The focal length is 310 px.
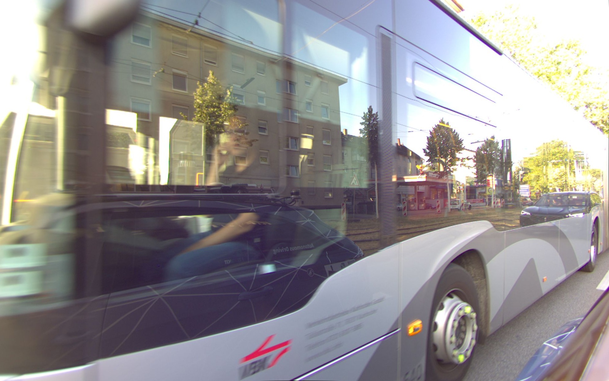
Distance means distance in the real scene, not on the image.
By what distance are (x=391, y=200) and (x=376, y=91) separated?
1.30m

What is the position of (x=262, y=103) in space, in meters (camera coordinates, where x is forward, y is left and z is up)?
(1.28, 0.15, 0.33)

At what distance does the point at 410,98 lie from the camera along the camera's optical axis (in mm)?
1887

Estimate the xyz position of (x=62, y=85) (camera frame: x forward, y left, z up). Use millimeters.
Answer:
(1990, 1506, 616)

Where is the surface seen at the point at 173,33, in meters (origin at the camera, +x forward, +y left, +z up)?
(1.16, 0.47, 0.54)

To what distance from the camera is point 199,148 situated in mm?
1128

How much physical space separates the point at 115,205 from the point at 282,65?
1.21 meters

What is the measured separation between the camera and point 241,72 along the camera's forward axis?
1268mm

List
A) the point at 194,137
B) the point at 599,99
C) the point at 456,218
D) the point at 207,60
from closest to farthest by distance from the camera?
the point at 194,137
the point at 207,60
the point at 456,218
the point at 599,99

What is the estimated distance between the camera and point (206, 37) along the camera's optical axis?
111 centimetres

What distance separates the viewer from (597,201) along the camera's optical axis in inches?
235

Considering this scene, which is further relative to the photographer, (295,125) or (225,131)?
(295,125)

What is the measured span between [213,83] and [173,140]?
236mm

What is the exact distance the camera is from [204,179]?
1.11 meters

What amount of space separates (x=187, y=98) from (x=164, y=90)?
0.09 m

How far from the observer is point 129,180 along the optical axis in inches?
41.7

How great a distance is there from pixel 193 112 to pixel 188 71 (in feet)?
0.57

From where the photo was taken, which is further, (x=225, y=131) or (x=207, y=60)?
(x=207, y=60)

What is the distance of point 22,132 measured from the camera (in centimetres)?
250

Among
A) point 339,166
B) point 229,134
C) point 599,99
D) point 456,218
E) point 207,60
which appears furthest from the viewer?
point 599,99

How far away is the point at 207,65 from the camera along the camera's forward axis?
116 cm

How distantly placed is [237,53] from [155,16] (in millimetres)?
280

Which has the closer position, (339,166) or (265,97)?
(265,97)
